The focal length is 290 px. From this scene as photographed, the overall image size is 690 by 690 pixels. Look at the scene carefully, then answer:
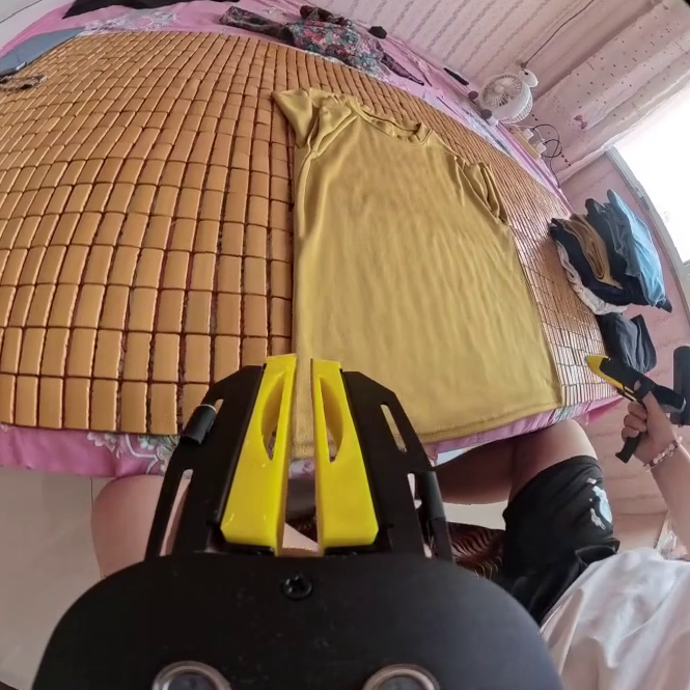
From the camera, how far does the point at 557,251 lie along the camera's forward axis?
695 mm

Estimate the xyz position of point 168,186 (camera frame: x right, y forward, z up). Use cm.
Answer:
(-17.2, 23.4, 16.2)

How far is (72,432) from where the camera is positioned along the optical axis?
0.492ft

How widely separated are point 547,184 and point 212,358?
1.439m

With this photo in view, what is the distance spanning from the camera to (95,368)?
167mm

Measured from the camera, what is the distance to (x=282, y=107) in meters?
0.345

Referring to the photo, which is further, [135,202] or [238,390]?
[135,202]

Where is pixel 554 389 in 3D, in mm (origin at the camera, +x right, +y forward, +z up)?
(368, 438, -73)

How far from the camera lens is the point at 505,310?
42.8 centimetres

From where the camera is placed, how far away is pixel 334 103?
0.406 m

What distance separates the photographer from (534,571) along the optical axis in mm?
269

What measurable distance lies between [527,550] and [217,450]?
455 millimetres

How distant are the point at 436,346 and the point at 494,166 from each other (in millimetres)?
700

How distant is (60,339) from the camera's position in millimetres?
156

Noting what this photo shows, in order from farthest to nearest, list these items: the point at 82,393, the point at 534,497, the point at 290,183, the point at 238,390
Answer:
the point at 534,497, the point at 290,183, the point at 82,393, the point at 238,390

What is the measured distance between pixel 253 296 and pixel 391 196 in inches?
10.37

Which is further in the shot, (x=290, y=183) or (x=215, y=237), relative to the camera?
(x=290, y=183)
